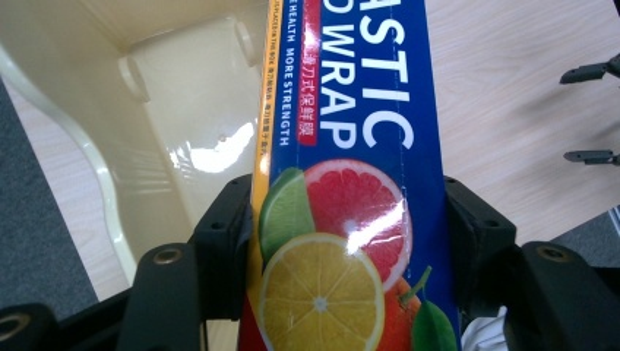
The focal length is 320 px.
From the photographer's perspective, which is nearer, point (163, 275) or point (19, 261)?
point (163, 275)

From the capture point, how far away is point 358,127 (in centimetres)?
9.3

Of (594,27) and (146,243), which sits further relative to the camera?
(594,27)

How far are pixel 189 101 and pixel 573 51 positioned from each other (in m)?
0.537

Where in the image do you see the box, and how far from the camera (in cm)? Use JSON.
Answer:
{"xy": [351, 182], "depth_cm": 8.7}

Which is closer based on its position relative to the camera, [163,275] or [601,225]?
[163,275]

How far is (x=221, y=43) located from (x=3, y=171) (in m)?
0.934

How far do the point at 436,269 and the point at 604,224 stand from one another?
1.526 metres

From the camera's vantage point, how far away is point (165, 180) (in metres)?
0.338

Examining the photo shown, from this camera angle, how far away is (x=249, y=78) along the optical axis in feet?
1.251

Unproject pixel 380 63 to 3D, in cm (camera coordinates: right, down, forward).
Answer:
(2.4, -3.8, 10.6)

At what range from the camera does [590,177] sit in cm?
45.1

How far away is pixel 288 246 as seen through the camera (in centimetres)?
8.1

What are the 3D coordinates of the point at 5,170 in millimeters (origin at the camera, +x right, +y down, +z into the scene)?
(-866, -15, 895)

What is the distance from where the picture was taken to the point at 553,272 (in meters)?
0.062

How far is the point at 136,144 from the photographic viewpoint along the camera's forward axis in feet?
0.984

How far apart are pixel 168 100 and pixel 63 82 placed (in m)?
0.152

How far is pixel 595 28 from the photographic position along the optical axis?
1.516 ft
